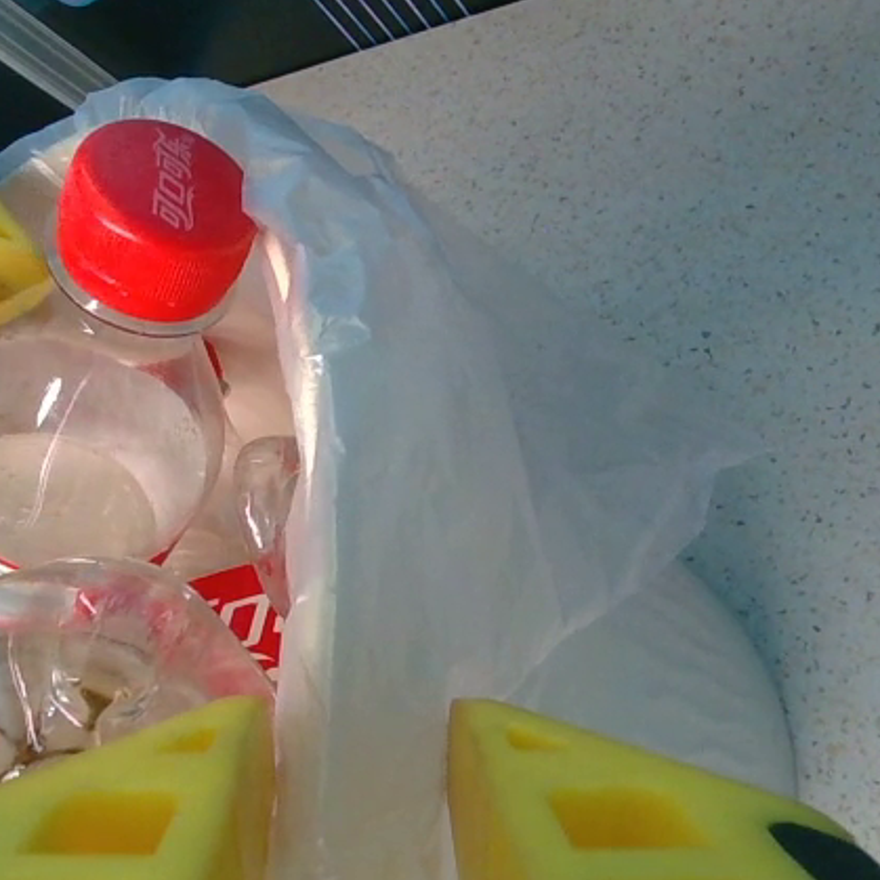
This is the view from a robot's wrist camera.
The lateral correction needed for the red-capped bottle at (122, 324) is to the left.
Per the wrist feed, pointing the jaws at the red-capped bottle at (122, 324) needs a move up.
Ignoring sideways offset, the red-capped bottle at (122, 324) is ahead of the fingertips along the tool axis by 0.057 m.
